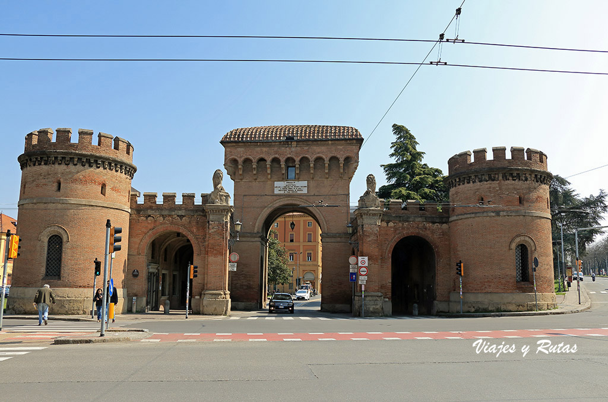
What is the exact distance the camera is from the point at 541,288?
2741 cm

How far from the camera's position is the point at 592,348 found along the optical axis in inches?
489

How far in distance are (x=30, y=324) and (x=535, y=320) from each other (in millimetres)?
22374

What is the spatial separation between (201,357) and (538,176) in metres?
24.2

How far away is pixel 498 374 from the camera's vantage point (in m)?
8.93

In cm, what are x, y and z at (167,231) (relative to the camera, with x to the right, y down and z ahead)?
(-832, 185, 2959)

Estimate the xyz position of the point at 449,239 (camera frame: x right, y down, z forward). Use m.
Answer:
(9.09, 2.38, 30.33)

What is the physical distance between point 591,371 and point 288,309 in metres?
23.9

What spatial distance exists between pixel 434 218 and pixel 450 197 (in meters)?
1.68

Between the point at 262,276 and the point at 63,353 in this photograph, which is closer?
the point at 63,353

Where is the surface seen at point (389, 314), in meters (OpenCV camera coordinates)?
(5.16, 6.83, 29.16)

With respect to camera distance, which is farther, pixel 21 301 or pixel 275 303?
pixel 275 303

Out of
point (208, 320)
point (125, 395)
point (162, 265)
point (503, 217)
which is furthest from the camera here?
point (162, 265)

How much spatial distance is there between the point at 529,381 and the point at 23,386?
333 inches

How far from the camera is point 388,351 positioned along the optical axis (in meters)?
12.1

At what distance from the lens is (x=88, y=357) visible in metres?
11.0

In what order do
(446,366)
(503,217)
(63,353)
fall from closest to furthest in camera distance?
(446,366) → (63,353) → (503,217)

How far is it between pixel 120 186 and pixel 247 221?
983 centimetres

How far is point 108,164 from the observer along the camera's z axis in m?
26.5

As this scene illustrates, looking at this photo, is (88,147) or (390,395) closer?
(390,395)

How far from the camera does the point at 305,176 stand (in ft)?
115

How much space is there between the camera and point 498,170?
2798 centimetres

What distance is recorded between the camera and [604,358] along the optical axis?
10773mm
